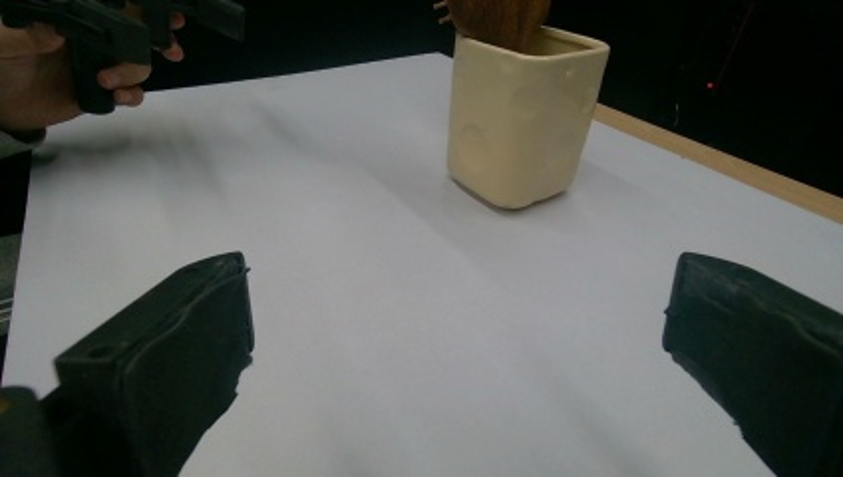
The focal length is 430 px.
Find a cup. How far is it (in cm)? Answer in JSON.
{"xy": [521, 120], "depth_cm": 26.9}
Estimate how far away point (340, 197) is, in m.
0.328
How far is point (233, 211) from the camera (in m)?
0.309
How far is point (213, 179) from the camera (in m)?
0.342
